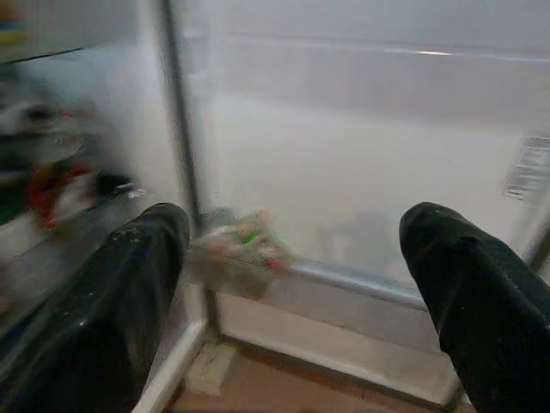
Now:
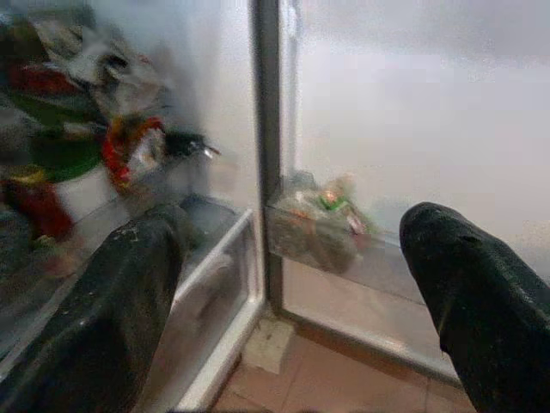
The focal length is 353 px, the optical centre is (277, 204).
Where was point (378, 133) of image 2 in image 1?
[280, 175]
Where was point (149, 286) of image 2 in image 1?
on the gripper
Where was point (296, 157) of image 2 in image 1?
[216, 196]
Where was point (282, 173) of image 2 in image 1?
[201, 211]
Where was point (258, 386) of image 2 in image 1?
[203, 411]
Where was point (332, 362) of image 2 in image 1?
[274, 380]
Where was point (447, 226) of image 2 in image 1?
on the gripper
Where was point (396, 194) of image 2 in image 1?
[303, 226]
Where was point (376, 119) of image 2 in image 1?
[277, 163]
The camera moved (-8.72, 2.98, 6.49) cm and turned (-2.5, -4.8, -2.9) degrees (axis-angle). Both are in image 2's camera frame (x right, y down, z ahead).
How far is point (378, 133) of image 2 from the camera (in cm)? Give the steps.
Same point in image 1: (280, 175)
Lens distortion: small
Without the rotation = (280, 175) rotated by (2.5, 4.8, 2.9) degrees = (312, 160)
Shift in x = 312 - 378 = -66 px
Pixels from centre = 312 - 277 = 35 px
Depth = (focal length · move right - pixels from centre · move ahead) / shift = (353 · (-8.72) - 35 · 6.49) / (-66) = (-3078.16 - 227.15) / (-66) = -3305.31 / (-66) = 50.1 cm
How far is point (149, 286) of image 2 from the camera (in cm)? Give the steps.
Same point in image 1: it moves with the camera, so can't triangulate
Estimated depth ≈ 7.3 cm
